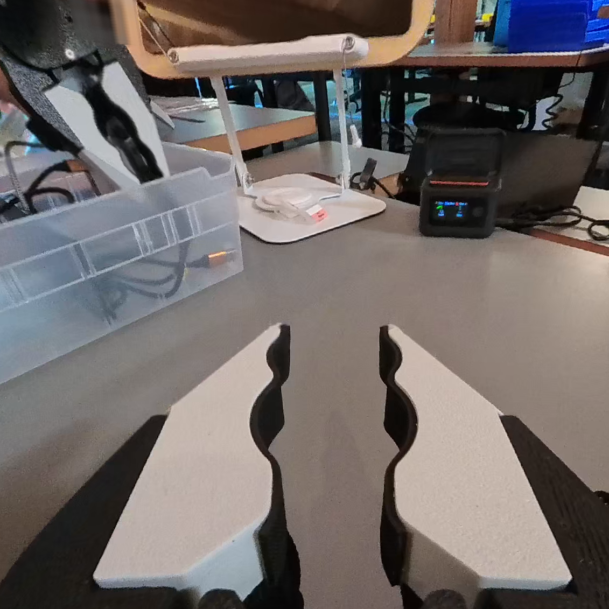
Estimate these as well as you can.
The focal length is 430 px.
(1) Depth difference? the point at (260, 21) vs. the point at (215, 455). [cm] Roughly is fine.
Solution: 41 cm
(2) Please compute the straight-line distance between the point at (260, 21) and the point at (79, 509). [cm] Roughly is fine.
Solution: 52 cm
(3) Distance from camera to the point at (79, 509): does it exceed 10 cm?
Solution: nope
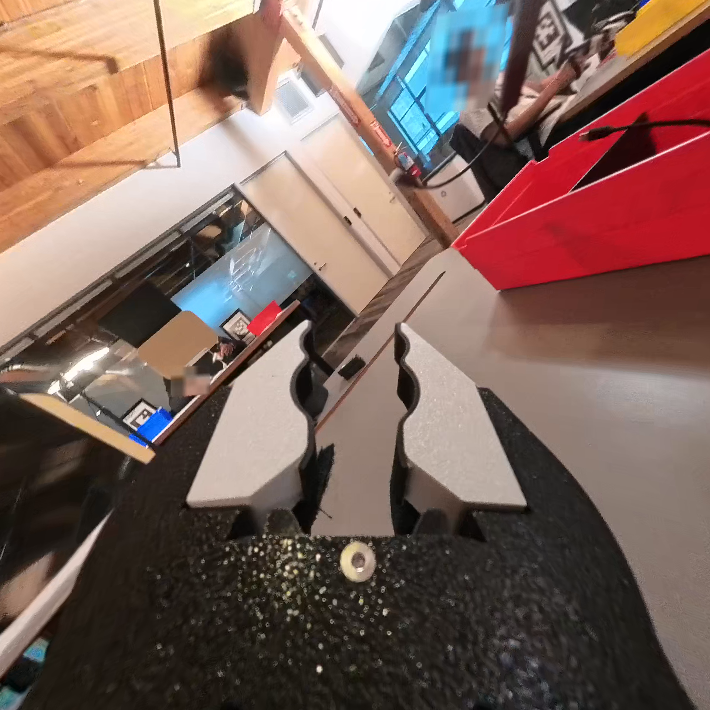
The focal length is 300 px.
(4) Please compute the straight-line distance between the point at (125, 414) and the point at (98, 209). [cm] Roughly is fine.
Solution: 253 cm
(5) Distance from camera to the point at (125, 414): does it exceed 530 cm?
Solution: nope
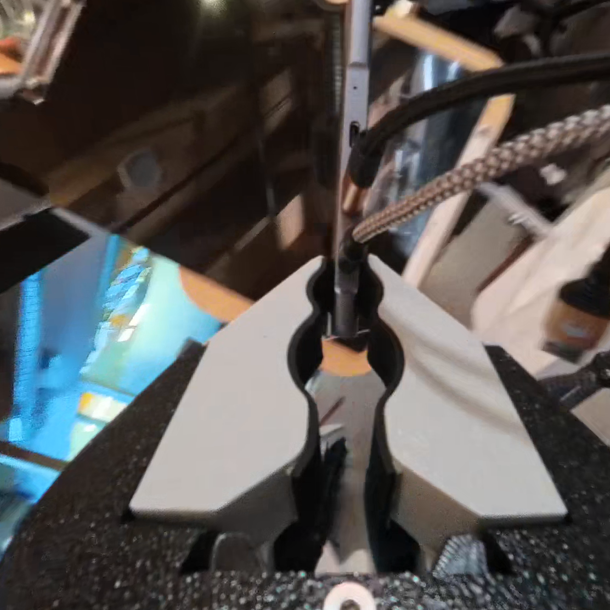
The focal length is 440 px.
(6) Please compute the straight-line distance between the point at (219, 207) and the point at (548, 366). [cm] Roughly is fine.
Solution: 36 cm
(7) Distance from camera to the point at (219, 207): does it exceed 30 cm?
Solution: yep
